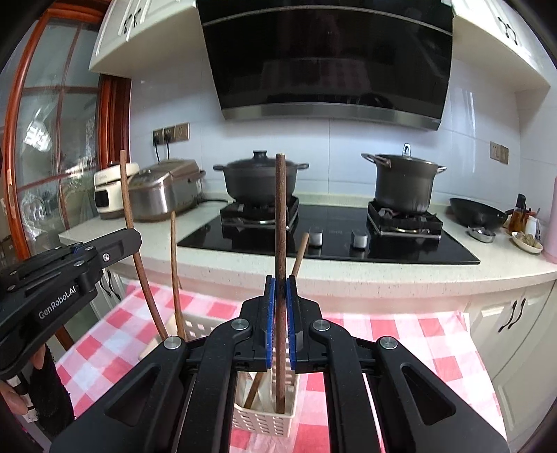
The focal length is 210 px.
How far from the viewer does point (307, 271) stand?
0.404 meters

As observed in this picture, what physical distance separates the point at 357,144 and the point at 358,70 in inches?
12.94

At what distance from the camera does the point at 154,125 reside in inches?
37.75

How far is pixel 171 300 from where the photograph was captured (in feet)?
1.484

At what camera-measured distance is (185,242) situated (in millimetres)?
524

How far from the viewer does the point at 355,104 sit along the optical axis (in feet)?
2.191

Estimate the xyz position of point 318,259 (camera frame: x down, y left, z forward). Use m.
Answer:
(0.061, -0.082, 0.452)

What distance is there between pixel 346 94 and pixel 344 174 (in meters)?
0.349

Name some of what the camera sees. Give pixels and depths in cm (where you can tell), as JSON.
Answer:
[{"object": "red-checked cloth", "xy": [400, 335], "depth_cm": 33.6}, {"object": "white basket", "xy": [265, 422]}, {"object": "black stove", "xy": [331, 240], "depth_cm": 52.9}]

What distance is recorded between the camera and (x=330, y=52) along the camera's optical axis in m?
0.529

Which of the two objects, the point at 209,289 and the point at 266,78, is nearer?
the point at 209,289

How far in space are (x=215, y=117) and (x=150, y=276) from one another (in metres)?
0.771

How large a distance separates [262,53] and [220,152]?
1.666 ft

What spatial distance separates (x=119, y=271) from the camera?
0.551 metres

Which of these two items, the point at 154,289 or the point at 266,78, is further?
the point at 266,78

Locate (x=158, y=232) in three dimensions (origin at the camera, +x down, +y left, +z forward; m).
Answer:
(0.008, 0.388, 0.609)

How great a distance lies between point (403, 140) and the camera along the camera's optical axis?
769mm

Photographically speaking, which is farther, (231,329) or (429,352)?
(429,352)
